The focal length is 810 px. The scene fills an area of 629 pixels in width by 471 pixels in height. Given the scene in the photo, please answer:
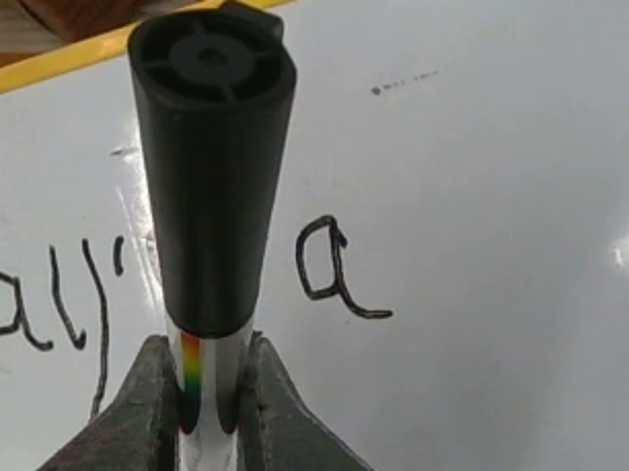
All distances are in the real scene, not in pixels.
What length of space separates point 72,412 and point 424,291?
0.330 feet

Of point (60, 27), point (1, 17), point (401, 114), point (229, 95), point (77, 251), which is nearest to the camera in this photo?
point (229, 95)

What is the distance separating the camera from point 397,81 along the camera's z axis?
180 mm

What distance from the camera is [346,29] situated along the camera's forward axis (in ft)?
0.589

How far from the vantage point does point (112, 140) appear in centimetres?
19.5

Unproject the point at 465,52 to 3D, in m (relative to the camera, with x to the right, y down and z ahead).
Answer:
(0.032, -0.039, 0.177)

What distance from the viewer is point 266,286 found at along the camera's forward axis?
197mm

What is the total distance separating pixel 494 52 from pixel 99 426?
0.118m

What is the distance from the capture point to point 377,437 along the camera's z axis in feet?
0.659

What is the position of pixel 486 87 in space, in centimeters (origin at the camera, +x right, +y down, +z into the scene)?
(3.7, -3.2, 17.8)

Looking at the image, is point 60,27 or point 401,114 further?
point 60,27

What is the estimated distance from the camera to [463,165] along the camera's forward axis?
18.2 centimetres

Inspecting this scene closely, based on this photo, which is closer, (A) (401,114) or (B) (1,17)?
(A) (401,114)

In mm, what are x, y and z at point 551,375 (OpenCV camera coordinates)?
(54, 32, 190)

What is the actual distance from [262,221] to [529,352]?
0.411 feet

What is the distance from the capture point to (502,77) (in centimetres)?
17.7

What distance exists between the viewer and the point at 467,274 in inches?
7.40

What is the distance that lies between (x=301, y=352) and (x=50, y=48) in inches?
14.06

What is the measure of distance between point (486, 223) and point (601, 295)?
0.097 ft

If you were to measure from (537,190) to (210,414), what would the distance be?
0.096 meters

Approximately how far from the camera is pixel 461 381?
194 millimetres

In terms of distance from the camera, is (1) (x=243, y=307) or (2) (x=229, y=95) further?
(1) (x=243, y=307)

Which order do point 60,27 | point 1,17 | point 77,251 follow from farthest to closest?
point 1,17 → point 60,27 → point 77,251
